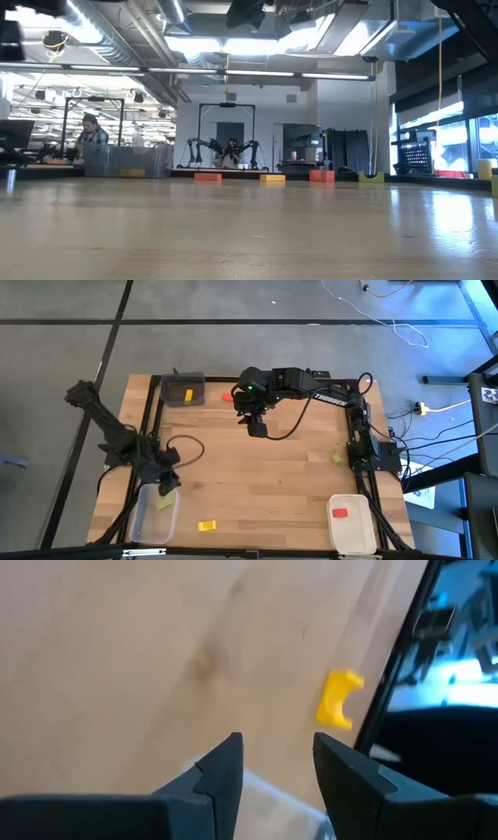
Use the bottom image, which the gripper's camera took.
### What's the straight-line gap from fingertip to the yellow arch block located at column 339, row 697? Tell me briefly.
8.3 in from the fingertips.

